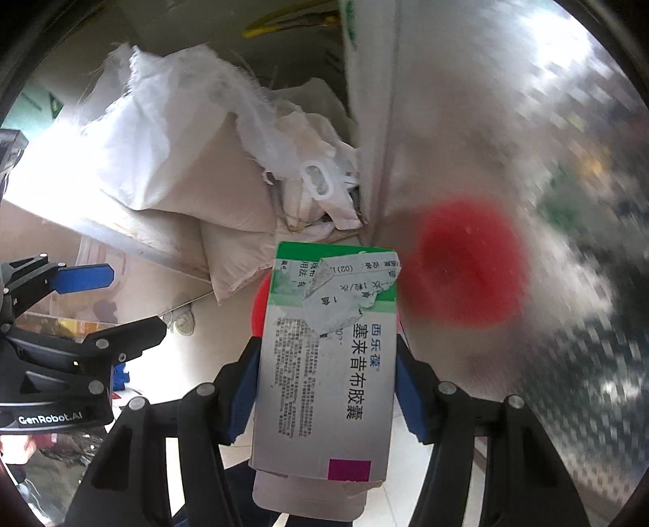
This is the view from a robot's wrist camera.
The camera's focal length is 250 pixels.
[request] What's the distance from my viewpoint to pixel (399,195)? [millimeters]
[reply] 227 millimeters.
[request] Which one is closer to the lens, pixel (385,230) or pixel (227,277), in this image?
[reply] Pixel (385,230).
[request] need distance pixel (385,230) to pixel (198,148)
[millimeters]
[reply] 266 millimeters.
